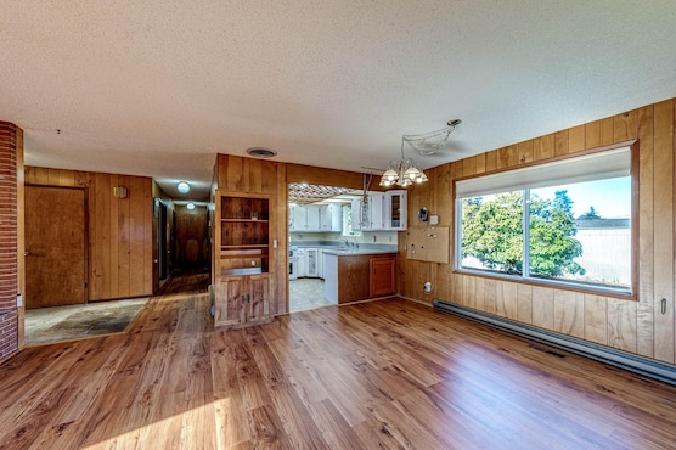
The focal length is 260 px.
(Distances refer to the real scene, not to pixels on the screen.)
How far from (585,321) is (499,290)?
91 cm

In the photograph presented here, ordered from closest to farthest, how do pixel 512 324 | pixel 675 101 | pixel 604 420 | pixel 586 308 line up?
pixel 604 420
pixel 675 101
pixel 586 308
pixel 512 324

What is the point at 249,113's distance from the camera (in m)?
2.45

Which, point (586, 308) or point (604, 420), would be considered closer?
point (604, 420)

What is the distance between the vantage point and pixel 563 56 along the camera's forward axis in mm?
1770

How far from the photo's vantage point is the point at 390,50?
1.66m

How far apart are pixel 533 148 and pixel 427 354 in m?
2.78

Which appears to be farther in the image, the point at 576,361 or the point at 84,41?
the point at 576,361

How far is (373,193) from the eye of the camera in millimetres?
5184

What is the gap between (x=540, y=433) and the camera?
65.8 inches

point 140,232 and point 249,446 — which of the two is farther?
point 140,232

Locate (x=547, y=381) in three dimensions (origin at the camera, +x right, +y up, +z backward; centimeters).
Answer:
(181, -136, -227)

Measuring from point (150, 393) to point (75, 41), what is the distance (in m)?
2.50

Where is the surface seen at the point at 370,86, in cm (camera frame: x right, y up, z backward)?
(24, 107, -205)

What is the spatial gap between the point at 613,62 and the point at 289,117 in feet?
8.02

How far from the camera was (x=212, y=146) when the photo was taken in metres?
3.38

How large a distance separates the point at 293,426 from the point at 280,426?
0.29 ft

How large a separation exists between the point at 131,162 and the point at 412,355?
16.3 feet

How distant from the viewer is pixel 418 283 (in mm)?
4785

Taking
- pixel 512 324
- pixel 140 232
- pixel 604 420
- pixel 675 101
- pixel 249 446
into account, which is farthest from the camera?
pixel 140 232

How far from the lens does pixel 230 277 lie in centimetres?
353

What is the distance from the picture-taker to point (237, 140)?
317 centimetres

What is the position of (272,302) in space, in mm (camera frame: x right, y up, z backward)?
(-998, -1175, -3835)
